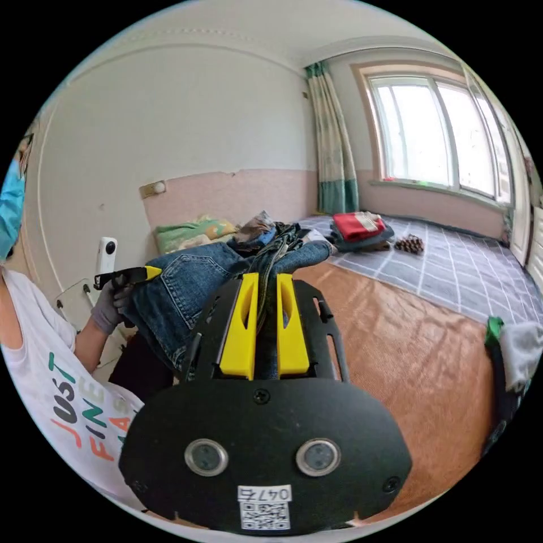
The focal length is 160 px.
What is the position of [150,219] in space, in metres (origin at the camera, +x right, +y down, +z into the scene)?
(-1.117, -0.551, 1.150)

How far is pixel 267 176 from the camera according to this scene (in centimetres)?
168.5

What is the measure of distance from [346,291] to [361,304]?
0.10 meters

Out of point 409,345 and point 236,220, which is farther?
point 236,220

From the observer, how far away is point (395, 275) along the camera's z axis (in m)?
0.69

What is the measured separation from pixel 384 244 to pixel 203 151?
1793 mm

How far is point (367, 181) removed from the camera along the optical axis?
1.78m

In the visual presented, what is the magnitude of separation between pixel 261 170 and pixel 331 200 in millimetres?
1091

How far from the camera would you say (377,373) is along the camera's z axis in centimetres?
33.9

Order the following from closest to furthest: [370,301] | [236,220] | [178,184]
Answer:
[370,301] < [178,184] < [236,220]

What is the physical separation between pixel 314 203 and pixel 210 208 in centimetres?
155.3

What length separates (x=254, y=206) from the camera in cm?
172.9

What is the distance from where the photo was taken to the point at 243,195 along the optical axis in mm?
1615

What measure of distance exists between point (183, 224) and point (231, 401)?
1619 millimetres

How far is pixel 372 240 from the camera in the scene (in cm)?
89.5

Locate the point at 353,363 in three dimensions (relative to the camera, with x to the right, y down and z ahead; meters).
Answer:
(0.228, 0.238, 0.385)

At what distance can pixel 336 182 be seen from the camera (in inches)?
74.54

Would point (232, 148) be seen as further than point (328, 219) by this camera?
No

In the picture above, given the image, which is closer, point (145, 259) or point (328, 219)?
point (145, 259)

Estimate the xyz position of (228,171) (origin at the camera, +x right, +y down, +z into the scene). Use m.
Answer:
(-0.469, -1.136, 1.418)

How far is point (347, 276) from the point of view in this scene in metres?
0.75

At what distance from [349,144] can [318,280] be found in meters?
2.33

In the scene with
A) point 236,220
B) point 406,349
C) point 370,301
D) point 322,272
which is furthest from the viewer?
point 236,220
